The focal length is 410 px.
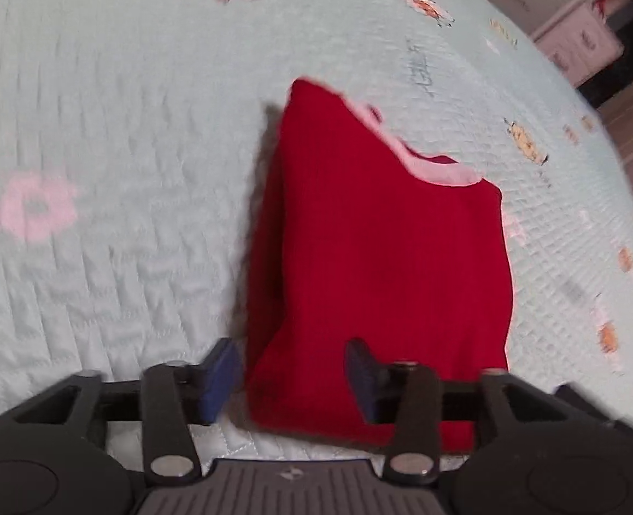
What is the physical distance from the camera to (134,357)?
0.186 metres

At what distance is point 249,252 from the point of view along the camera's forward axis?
0.248 metres

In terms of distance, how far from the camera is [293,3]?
40.5 centimetres

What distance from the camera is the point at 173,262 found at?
0.218 meters

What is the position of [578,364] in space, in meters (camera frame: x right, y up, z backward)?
(0.339, -0.138, -0.432)

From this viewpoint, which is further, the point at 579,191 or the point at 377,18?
the point at 579,191

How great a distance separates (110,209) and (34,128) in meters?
0.078

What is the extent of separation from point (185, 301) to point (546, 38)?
8.779ft

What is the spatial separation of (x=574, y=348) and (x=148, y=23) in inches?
23.38

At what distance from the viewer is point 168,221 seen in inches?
8.88

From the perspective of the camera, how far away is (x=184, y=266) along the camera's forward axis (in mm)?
221

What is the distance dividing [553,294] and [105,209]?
19.51 inches

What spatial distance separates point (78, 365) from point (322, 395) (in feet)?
0.410

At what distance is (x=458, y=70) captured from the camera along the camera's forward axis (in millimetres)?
576

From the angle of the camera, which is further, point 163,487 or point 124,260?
point 124,260

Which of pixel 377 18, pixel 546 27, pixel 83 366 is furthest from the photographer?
pixel 546 27

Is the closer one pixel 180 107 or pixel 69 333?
pixel 69 333

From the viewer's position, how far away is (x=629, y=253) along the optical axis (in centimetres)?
79.7

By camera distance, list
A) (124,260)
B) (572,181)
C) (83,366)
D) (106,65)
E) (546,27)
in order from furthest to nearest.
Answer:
(546,27)
(572,181)
(106,65)
(124,260)
(83,366)

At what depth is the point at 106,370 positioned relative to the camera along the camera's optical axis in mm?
175

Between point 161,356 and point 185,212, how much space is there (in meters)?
0.088

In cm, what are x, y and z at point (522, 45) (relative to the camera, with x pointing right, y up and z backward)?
(66.1, 65.8, -103.4)

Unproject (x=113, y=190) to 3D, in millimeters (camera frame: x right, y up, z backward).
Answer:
(-118, 39, -214)
